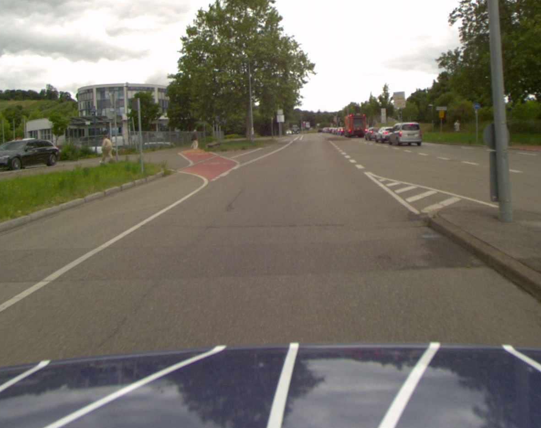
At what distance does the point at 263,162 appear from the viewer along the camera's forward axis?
2215 centimetres

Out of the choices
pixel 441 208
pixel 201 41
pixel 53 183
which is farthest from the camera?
pixel 201 41

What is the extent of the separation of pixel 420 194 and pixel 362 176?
452 cm

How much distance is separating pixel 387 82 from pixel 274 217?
5537 cm

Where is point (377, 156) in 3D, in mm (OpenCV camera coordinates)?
(6240, -3330, 23462)

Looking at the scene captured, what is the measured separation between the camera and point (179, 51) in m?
42.5

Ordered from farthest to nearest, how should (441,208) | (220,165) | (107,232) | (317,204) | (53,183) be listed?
(220,165), (53,183), (317,204), (441,208), (107,232)

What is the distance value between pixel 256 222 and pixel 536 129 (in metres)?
41.1

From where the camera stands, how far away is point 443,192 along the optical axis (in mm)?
10418

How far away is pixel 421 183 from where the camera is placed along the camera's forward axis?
1230cm

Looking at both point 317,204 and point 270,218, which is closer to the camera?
point 270,218

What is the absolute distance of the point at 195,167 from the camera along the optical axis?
67.9 feet

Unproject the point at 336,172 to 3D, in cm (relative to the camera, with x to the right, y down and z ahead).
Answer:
(263, -165, 1625)

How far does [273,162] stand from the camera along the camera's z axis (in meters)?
22.0

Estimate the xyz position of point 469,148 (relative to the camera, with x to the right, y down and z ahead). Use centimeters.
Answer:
(1304, -420, 2619)

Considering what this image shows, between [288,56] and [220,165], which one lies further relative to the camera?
[288,56]

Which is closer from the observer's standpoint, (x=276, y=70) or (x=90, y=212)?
(x=90, y=212)

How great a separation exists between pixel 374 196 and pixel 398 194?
0.66 meters

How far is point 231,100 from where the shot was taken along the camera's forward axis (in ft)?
140

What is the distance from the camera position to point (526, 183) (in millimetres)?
11166

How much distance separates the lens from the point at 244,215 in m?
8.71

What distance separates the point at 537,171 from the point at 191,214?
11.9 metres

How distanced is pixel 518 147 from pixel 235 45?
2793 cm
